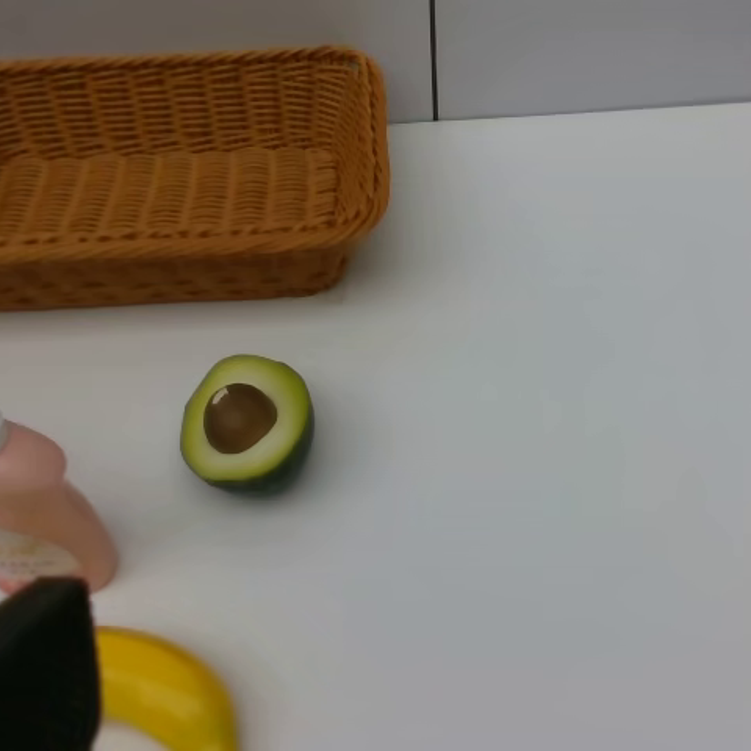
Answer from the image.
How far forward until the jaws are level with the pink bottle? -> 0.234 m
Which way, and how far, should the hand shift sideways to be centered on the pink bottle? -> left by 0.170 m
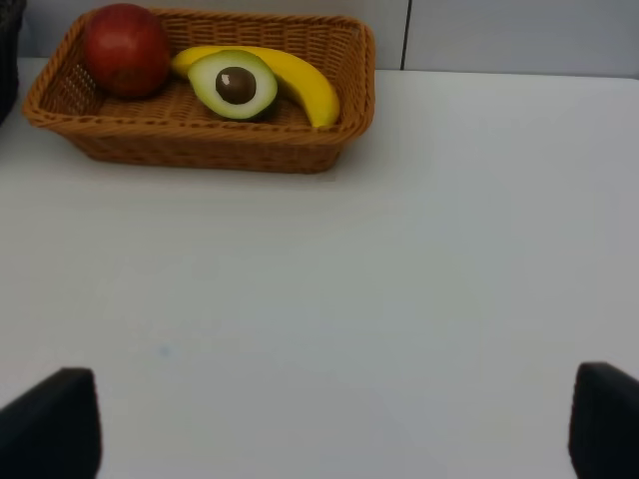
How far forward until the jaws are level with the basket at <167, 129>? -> 0.387 m
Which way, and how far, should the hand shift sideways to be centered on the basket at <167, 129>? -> left by 0.125 m
